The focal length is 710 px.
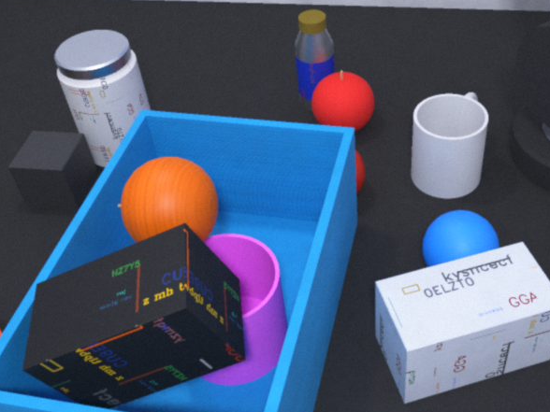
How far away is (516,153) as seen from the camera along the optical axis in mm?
724

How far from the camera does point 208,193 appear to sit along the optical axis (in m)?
0.550

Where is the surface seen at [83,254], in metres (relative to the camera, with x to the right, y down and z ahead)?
(-0.152, 0.039, 0.578)

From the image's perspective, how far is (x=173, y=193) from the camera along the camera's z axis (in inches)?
20.87

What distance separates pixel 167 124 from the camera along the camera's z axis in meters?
0.661

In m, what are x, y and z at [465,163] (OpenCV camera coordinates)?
(0.185, -0.042, 0.680)

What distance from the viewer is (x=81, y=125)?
75.9 centimetres

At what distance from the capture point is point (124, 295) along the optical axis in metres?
0.458

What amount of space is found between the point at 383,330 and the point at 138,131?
28.0 cm

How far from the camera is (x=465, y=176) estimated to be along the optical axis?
27.30 inches

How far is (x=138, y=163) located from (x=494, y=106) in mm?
415

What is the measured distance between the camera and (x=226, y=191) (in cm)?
70.5

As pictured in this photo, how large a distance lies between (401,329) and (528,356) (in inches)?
4.66

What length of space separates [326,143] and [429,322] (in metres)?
0.191

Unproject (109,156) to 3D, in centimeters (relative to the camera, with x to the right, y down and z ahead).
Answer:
(-17.7, -5.3, 77.8)

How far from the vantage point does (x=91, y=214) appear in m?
0.582
